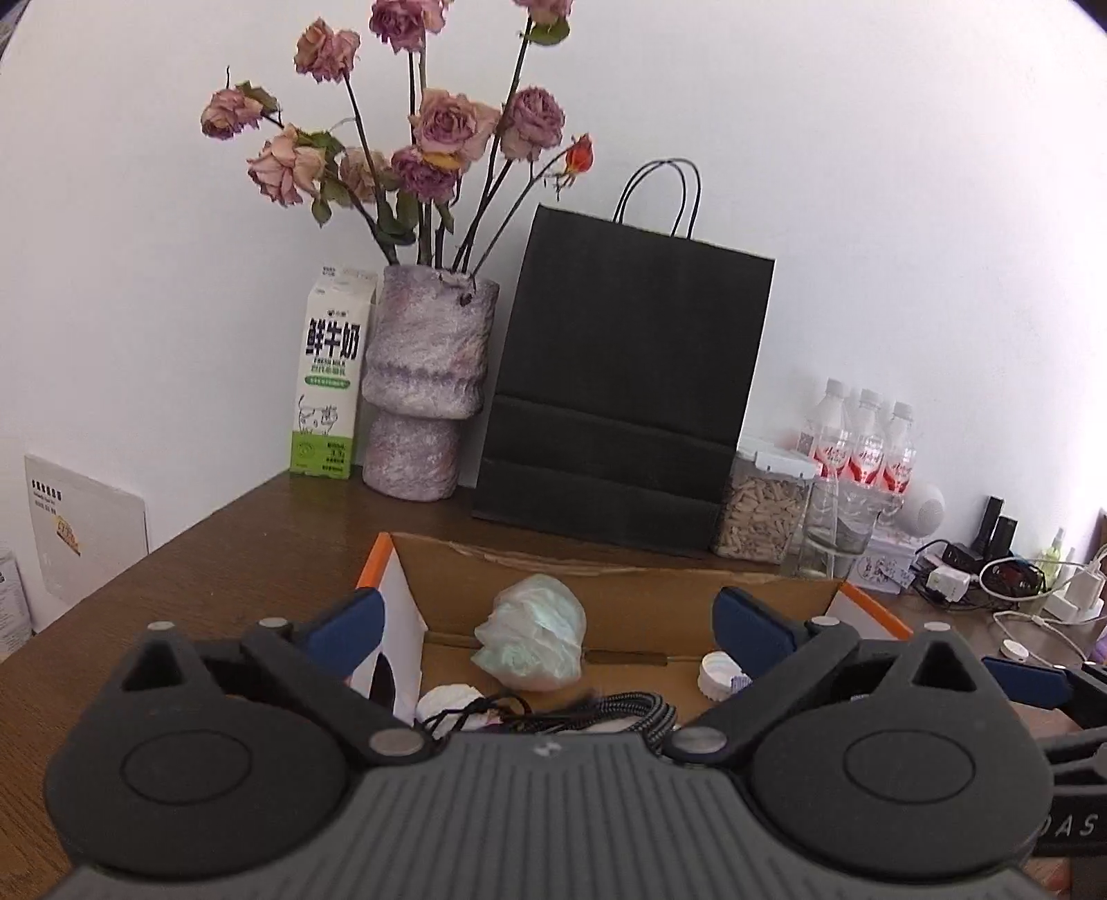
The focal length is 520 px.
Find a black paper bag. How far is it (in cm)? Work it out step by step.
Pixel: (632, 332)
Edge pixels: (589, 539), (656, 233)
Apparent size = √((656 - 589)² + (539 - 233)²) = 313 px
Real size ≈ 32.4 cm
Depth = focal length × real size / apparent size = 520 × 32.4 / 313 = 53.8 cm
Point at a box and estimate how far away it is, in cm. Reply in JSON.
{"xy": [647, 639], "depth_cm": 32.9}
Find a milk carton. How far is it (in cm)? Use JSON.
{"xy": [344, 295], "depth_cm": 50.4}
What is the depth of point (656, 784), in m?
0.051
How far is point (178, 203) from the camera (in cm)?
55.6
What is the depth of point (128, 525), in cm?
67.2
